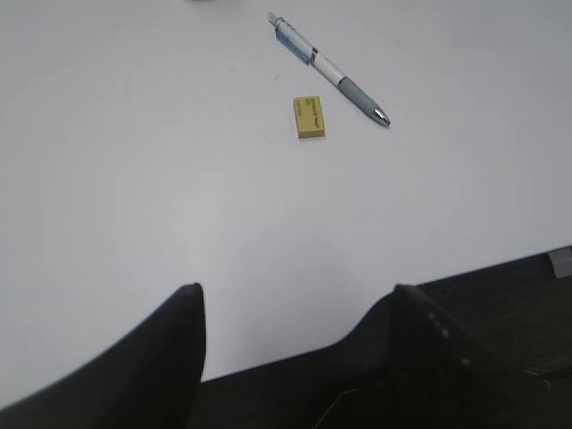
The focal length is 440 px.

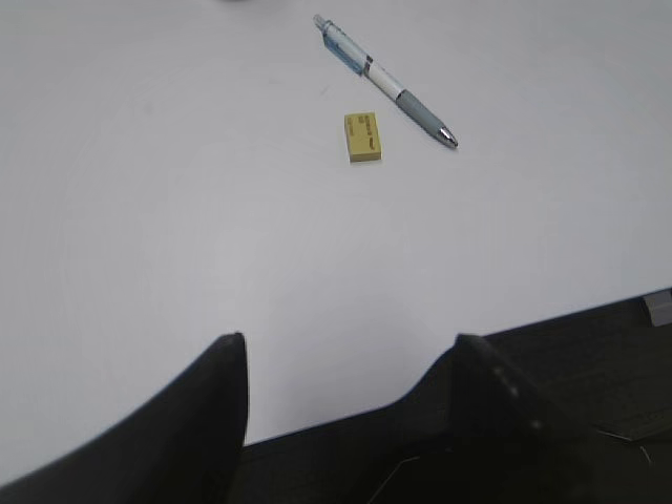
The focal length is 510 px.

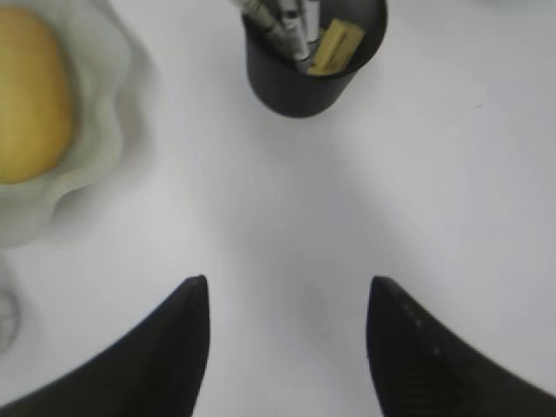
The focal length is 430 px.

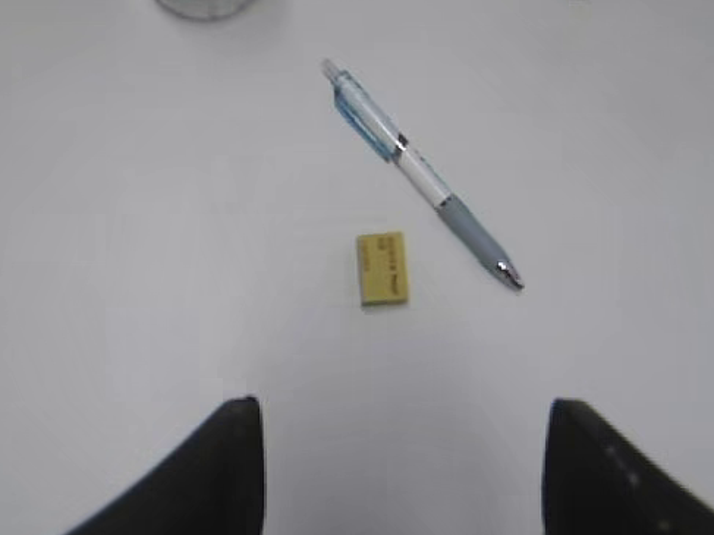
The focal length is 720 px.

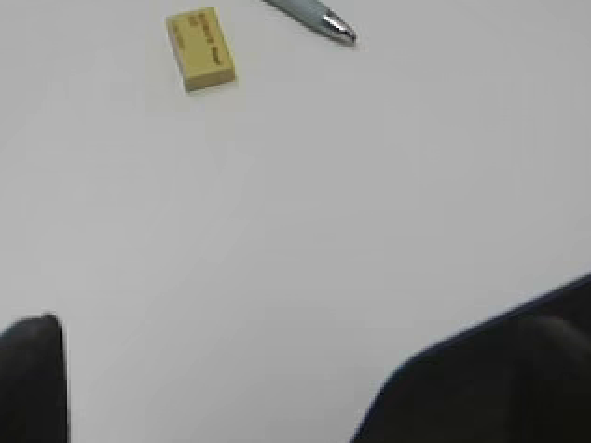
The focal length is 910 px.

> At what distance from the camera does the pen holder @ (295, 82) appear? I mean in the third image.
about 25.4 centimetres
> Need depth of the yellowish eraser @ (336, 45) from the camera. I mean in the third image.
about 27.3 centimetres
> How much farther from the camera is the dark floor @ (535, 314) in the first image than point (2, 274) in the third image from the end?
79.3 centimetres
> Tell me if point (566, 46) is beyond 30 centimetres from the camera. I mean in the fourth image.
yes
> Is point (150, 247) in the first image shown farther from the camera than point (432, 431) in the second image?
no
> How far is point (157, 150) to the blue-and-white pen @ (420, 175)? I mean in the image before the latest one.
about 12.4 centimetres
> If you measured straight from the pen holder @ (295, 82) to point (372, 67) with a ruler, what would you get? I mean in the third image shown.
about 11.3 centimetres
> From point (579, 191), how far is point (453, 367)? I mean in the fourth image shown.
about 11.1 centimetres
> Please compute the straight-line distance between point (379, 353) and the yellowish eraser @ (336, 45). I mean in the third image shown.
about 21.4 centimetres
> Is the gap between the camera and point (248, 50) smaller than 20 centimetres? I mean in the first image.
no
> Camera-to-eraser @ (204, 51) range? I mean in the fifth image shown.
about 37.3 centimetres
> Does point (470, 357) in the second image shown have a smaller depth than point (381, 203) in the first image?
yes
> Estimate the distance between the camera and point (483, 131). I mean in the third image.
about 34.3 centimetres
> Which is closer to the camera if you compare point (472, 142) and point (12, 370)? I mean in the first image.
point (12, 370)
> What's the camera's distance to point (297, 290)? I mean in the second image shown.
about 32.4 centimetres
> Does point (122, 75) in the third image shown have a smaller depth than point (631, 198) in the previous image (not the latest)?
yes
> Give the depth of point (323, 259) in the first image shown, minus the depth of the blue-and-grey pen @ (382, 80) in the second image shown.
-5.2 centimetres
